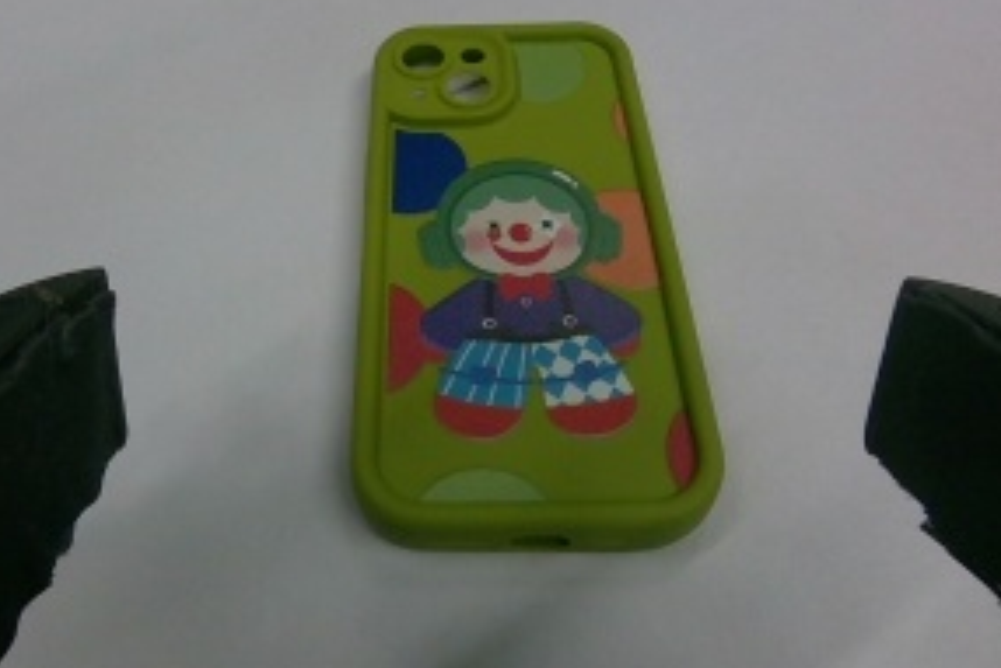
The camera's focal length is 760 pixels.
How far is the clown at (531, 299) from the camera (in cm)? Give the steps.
Physical size: about 3.9 cm
Opposite edges: (446, 299), (617, 299)
Size in pixels = 617 - 446 = 171 px
Depth = focal length * physical size / size in pixels = 760 * 3.9 / 171 = 17.3 cm
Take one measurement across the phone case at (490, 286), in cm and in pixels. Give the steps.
Physical size: about 7.4 cm
Opposite edges: (362, 286), (684, 286)
Size in pixels = 684 - 362 = 322 px
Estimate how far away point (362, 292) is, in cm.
17.7
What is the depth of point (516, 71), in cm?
21.6
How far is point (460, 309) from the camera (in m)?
0.174
